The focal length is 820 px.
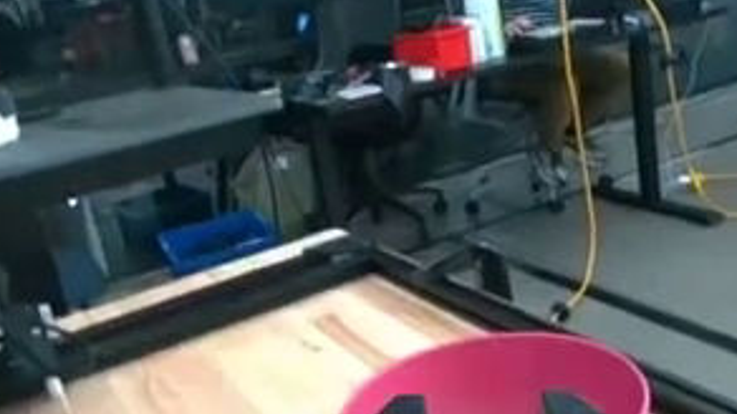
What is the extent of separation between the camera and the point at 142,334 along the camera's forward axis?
744 mm

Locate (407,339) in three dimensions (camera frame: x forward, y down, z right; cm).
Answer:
(65.5, 10.8, 3.2)

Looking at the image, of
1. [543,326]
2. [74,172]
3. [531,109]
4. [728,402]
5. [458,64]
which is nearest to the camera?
[728,402]

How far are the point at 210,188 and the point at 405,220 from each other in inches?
36.57

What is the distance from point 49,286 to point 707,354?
1893 millimetres

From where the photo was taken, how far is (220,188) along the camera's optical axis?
12.300 ft

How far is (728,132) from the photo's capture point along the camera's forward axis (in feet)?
14.82

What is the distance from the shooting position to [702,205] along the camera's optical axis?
136.70 inches

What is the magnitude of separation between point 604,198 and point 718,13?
995 millimetres

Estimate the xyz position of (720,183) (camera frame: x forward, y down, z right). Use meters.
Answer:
(3.725, -0.108, 1.622)

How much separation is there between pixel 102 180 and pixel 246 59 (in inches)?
114.11

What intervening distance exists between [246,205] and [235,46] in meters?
0.75

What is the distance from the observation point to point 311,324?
0.73 m

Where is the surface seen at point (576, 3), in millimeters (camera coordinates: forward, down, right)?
(3215, -778, 807)

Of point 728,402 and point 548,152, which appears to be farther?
point 548,152

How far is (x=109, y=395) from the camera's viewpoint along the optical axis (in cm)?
66.4

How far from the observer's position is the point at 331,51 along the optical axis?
3307 millimetres

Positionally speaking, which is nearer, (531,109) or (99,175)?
(99,175)

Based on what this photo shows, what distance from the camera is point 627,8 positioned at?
3.15m

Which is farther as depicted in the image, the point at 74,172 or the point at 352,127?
the point at 352,127

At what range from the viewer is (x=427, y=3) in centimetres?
316.9

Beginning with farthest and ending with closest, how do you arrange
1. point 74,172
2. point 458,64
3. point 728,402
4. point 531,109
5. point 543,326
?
1. point 531,109
2. point 458,64
3. point 74,172
4. point 543,326
5. point 728,402

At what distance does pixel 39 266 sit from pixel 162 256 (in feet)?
9.13
